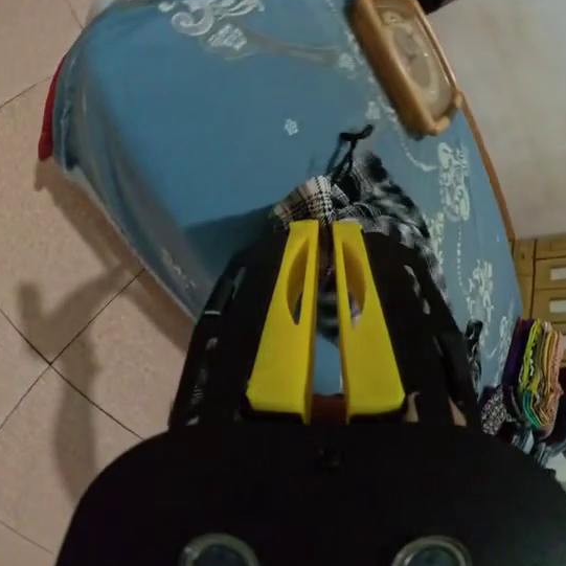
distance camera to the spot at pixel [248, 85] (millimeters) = 402
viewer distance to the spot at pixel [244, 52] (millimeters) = 390
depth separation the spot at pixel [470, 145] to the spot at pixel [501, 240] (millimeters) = 180
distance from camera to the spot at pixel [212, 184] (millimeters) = 386
